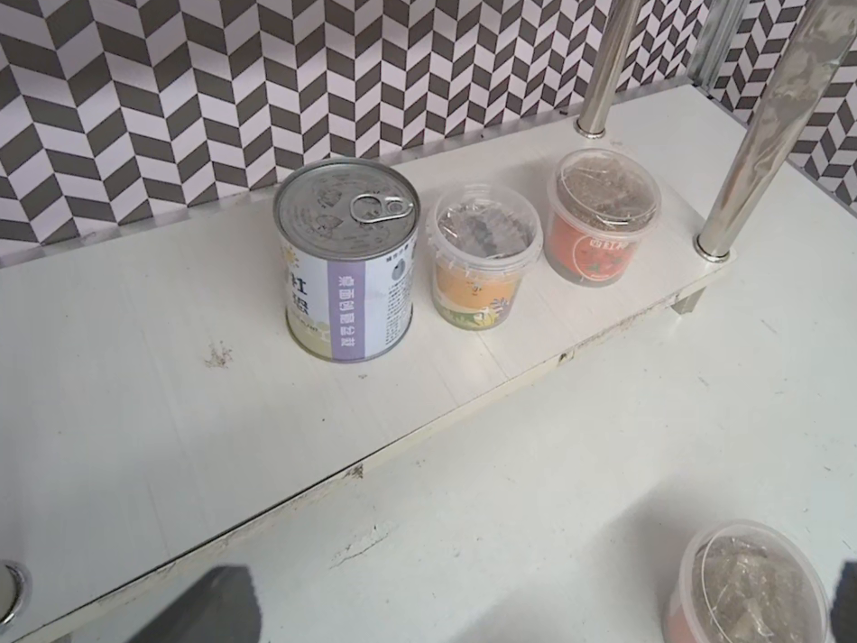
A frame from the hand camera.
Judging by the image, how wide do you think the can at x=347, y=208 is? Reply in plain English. 6.4 cm, roughly.
